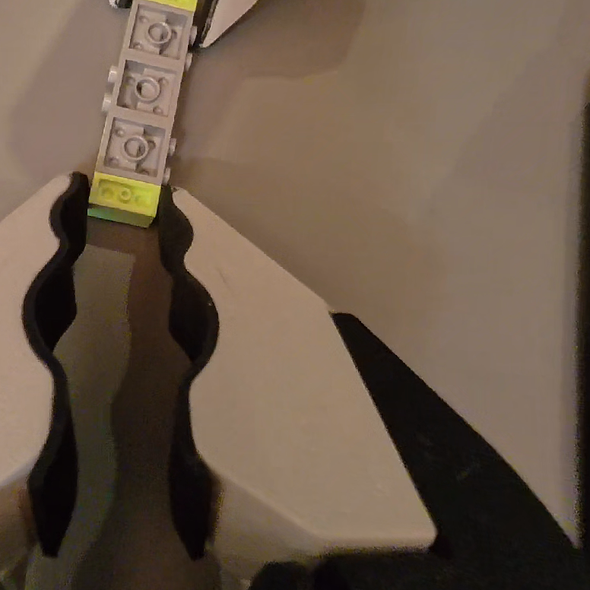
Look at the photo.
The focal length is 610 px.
Prompt: What's the length of the vector from the spot at (442, 349) to the spot at (76, 122)?
(1) 11.2 centimetres
(2) 5.2 centimetres
(3) 7.7 centimetres
(4) 3.6 centimetres
Response: (1) 11.2 centimetres

Prompt: Check which of the spot at (442, 349) and the spot at (432, 446) is farther from the camera.
(1) the spot at (432, 446)
(2) the spot at (442, 349)
Response: (2) the spot at (442, 349)

Prompt: Give me the depth of the spot at (40, 150).
(1) 6.7 centimetres
(2) 14.0 centimetres
Response: (2) 14.0 centimetres

Prompt: Please tell me the depth of the spot at (76, 122) as seen from the camera.
(1) 25.1 centimetres
(2) 14.5 centimetres
Response: (2) 14.5 centimetres

Prompt: Camera-to-spot at (65, 544) range?
(1) 20.2 centimetres
(2) 13.0 centimetres
(3) 49.0 centimetres
(4) 31.5 centimetres
Response: (2) 13.0 centimetres

Prompt: depth from camera for the spot at (98, 433)
(1) 6.3 centimetres
(2) 2.9 centimetres
(3) 13.6 centimetres
Response: (3) 13.6 centimetres

